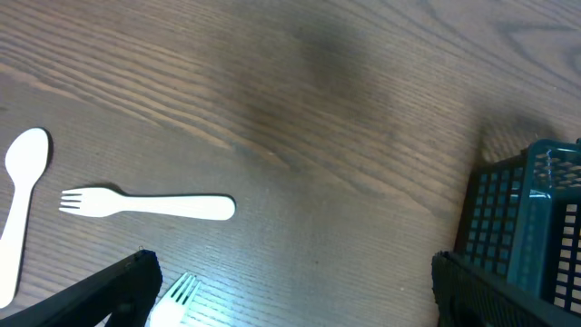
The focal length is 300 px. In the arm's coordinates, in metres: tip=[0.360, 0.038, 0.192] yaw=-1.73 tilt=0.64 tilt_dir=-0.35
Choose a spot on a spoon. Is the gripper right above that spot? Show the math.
Spoon: at (27, 154)
Going straight down, the gripper lands at: (262, 231)
Error right in the image ≈ -0.222 m
Error up in the image ≈ 0.069 m
Image right, in the arm's axes = (cos(yaw), sin(yaw)) = (cos(-1.73), sin(-1.73)) = (-0.159, -0.987)
Image up, in the arm's axes = (-sin(yaw), cos(yaw)) = (0.987, -0.159)
Move = error right × image right + error up × image up = -0.222 × (-0.159, -0.987) + 0.069 × (0.987, -0.159) = (0.103, 0.208) m
New position = tip + move = (0.360, 0.038) + (0.103, 0.208) = (0.463, 0.246) m
Distance to move = √(0.103² + 0.208²) = 0.232 m
Lined up (within 0.02 m)? 0.232 ≥ 0.02, so no
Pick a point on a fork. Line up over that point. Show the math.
Fork: at (97, 203)
Going straight down, the gripper lands at: (262, 231)
Error right in the image ≈ -0.155 m
Error up in the image ≈ 0.025 m
Image right, in the arm's axes = (cos(yaw), sin(yaw)) = (cos(-1.73), sin(-1.73)) = (-0.159, -0.987)
Image up, in the arm's axes = (-sin(yaw), cos(yaw)) = (0.987, -0.159)
Move = error right × image right + error up × image up = -0.155 × (-0.159, -0.987) + 0.025 × (0.987, -0.159) = (0.049, 0.149) m
New position = tip + move = (0.360, 0.038) + (0.049, 0.149) = (0.409, 0.187) m
Distance to move = √(0.049² + 0.149²) = 0.157 m
Lined up before moving (within 0.02 m)? 0.157 ≥ 0.02, so no
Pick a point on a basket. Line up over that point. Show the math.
Basket: at (517, 239)
Going straight down, the gripper lands at: (262, 231)
Error right in the image ≈ 0.205 m
Error up in the image ≈ -0.002 m
Image right, in the arm's axes = (cos(yaw), sin(yaw)) = (cos(-1.73), sin(-1.73)) = (-0.159, -0.987)
Image up, in the arm's axes = (-sin(yaw), cos(yaw)) = (0.987, -0.159)
Move = error right × image right + error up × image up = 0.205 × (-0.159, -0.987) + (-0.002) × (0.987, -0.159) = (-0.035, -0.202) m
New position = tip + move = (0.360, 0.038) + (-0.035, -0.202) = (0.325, -0.164) m
Distance to move = √((-0.035)² + (-0.202)²) = 0.205 m
Lined up before moving (within 0.02 m)? 0.205 ≥ 0.02, so no
